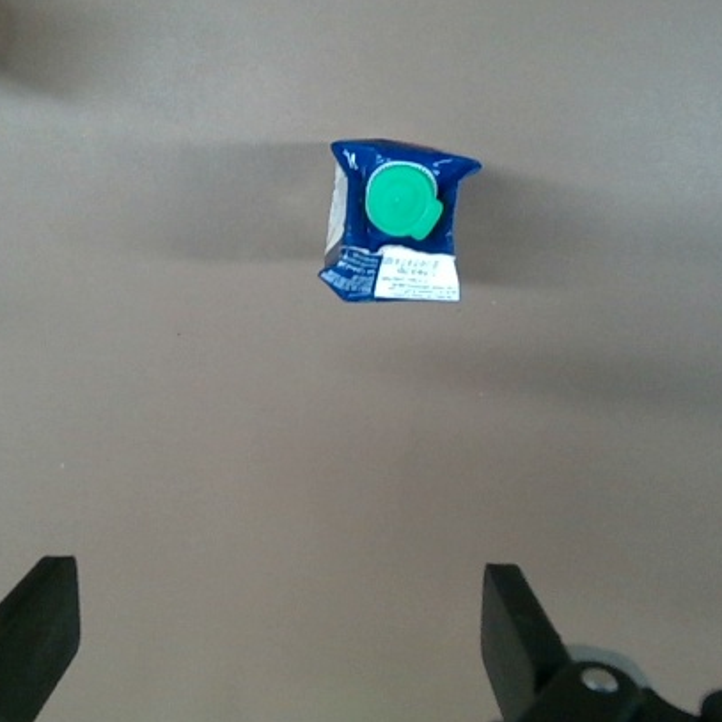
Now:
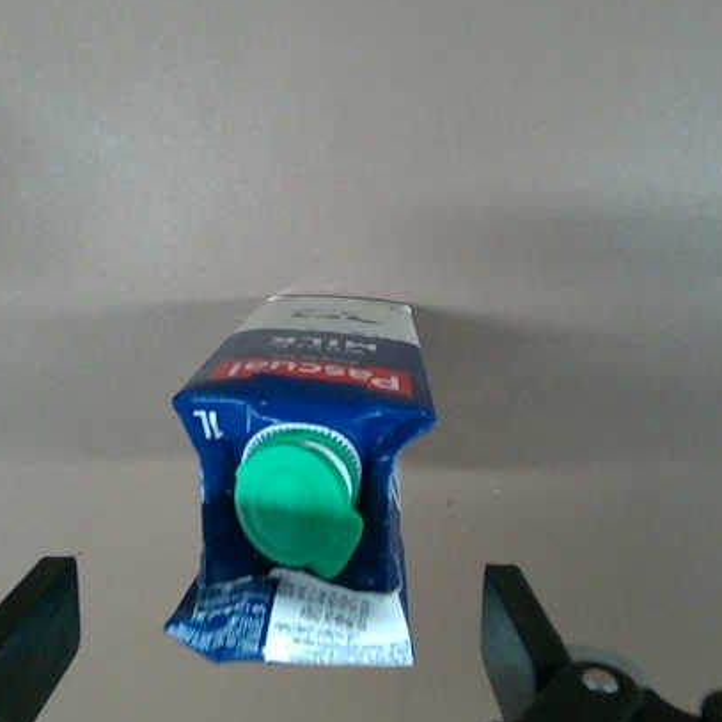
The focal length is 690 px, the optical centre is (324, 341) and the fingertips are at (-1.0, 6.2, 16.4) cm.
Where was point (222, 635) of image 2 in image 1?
[350, 283]
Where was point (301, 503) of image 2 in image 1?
[406, 197]
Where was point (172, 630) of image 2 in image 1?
[324, 275]
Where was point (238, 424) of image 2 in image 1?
[368, 161]
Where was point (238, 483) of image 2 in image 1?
[367, 192]
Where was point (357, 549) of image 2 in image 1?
[437, 223]
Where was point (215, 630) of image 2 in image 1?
[347, 278]
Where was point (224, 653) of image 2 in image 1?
[350, 294]
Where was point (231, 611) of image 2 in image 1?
[355, 270]
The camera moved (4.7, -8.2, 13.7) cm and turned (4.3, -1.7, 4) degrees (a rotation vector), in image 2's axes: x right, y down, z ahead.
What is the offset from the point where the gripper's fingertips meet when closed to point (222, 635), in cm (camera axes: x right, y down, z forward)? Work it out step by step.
Match in image 1: (350, 283)
Lens distortion: small
Without the rotation = (350, 283) rotated by (-4.3, 1.7, -4) degrees = (368, 332)
Parallax in y = 332 - 635 = -303 px
Pixels from centre = 332 - 341 = -9 px
Depth = (focal length * move down - pixels from centre * move ahead) / parallax = (690 * (-8.2) - (-9) * 13.7) / (-303) = (-5658 - (-123.3)) / (-303) = -5534.7 / (-303) = 18.3 cm
Right of the camera = (x - centre x) * depth / focal length = (222 - 324) * 18.3 / 690 = -2.7 cm
Down from the camera = (y - centre y) * depth / focal length = (635 - 341) * 18.3 / 690 = 7.8 cm
Offset = (right, down, depth) - fingertips = (-2.7, 7.8, 18.3) - (-1.0, 6.2, 16.4) = (-1.7, 1.6, 1.9) cm
Between the fingers? no
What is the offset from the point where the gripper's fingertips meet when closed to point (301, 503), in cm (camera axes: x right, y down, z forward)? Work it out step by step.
Match in image 1: (406, 197)
Lens distortion: small
Without the rotation = (406, 197) rotated by (-4.3, 1.7, -4) degrees = (417, 244)
Parallax in y = 244 - 503 = -259 px
Pixels from centre = 244 - 341 = -97 px
Depth = (focal length * move down - pixels from centre * move ahead) / parallax = (690 * (-8.2) - (-97) * 13.7) / (-259) = (-5658 - (-1328.9)) / (-259) = -4329.1 / (-259) = 16.7 cm
Right of the camera = (x - centre x) * depth / focal length = (301 - 324) * 16.7 / 690 = -0.6 cm
Down from the camera = (y - centre y) * depth / focal length = (503 - 341) * 16.7 / 690 = 3.9 cm
Offset = (right, down, depth) - fingertips = (-0.6, 3.9, 16.7) - (-1.0, 6.2, 16.4) = (0.4, -2.3, 0.3) cm
Between the fingers? no
